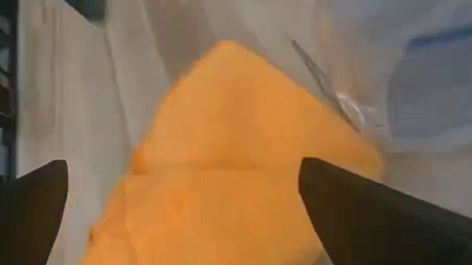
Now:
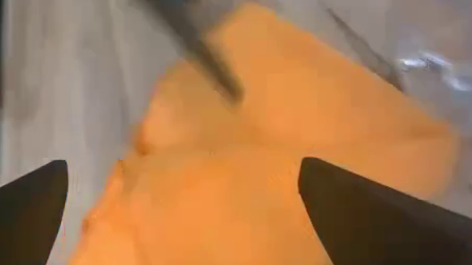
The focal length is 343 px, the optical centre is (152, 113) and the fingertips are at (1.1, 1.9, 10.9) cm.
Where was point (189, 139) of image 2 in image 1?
[177, 162]
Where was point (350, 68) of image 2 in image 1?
[310, 102]
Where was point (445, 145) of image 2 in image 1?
[372, 170]
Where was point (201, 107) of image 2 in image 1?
[186, 132]
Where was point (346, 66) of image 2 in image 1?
[307, 100]
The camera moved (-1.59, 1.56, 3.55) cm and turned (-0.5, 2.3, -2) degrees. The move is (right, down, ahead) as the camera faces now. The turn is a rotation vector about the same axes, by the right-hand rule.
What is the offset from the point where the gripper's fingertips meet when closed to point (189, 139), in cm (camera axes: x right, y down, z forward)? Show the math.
Match in image 1: (177, 162)
Lens distortion: small
With the camera's turn undone = (177, 162) rotated by (0.5, -2.3, 2) degrees = (162, 159)
Disparity in x = 162 - 189 = -27 px
Pixels from centre = 162 - 152 = 10 px
Depth = (focal length * move right - pixels from centre * move ahead) / disparity = (343 * (-1.59) - 10 * 3.55) / (-27) = (-545.37 - 35.5) / (-27) = -580.87 / (-27) = 21.5 cm
Right of the camera = (x - centre x) * depth / focal length = (189 - 152) * 21.5 / 343 = 2.3 cm
Down from the camera = (y - centre y) * depth / focal length = (139 - 113) * 21.5 / 343 = 1.6 cm
From the fingertips = (right, down, depth) - fingertips = (2.3, 1.6, 21.5) - (1.1, 1.9, 10.9) = (1.2, -0.3, 10.6) cm
Between the fingers? no
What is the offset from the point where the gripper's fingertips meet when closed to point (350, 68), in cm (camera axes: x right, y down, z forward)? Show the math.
Match in image 1: (310, 102)
Lens distortion: small
With the camera's turn undone = (310, 102) rotated by (0.5, -2.3, 2) degrees = (294, 104)
Disparity in x = 294 - 350 = -56 px
Pixels from centre = 294 - 152 = 142 px
Depth = (focal length * move right - pixels from centre * move ahead) / disparity = (343 * (-1.59) - 142 * 3.55) / (-56) = (-545.37 - 504.1) / (-56) = -1049.47 / (-56) = 18.7 cm
Right of the camera: about 10.9 cm
Down from the camera: about -2.5 cm
From the fingertips = (right, down, depth) - fingertips = (10.9, -2.5, 18.7) - (1.1, 1.9, 10.9) = (9.8, -4.4, 7.8) cm
Between the fingers? no
